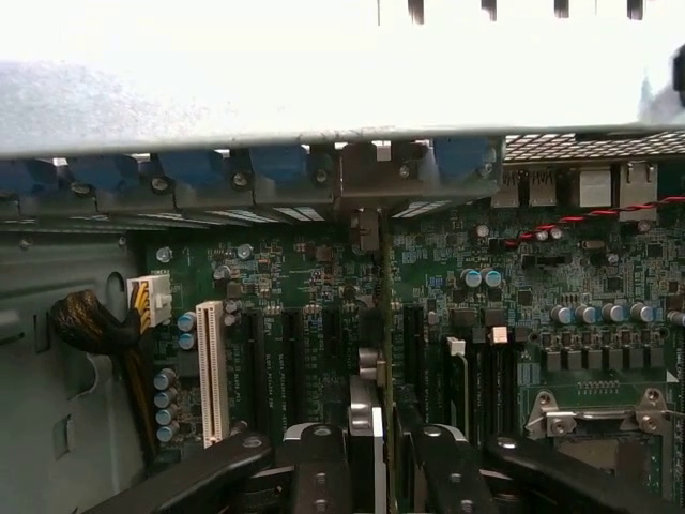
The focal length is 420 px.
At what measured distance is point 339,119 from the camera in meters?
0.065

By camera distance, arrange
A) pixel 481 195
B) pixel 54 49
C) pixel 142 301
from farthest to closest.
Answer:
pixel 142 301 > pixel 481 195 > pixel 54 49

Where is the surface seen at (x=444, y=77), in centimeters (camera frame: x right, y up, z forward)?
(1.6, 2.8, 6.4)

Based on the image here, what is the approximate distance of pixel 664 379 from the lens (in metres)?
0.216

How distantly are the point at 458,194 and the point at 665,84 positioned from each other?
0.048 metres

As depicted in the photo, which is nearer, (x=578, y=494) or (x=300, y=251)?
(x=578, y=494)

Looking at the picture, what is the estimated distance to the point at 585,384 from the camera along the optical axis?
217 millimetres

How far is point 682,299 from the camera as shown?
0.214 meters

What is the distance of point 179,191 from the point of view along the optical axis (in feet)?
0.347

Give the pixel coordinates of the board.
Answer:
(278, 289)

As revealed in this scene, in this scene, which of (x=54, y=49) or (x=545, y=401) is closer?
(x=54, y=49)

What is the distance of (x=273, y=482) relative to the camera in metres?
0.091

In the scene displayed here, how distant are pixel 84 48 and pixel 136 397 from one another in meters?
0.186

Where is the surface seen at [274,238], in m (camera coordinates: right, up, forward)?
(-0.034, 0.012, 0.216)

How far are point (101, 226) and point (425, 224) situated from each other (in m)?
0.145

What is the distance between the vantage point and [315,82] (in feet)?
0.212

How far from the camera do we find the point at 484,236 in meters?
0.203

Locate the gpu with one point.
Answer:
(368,353)
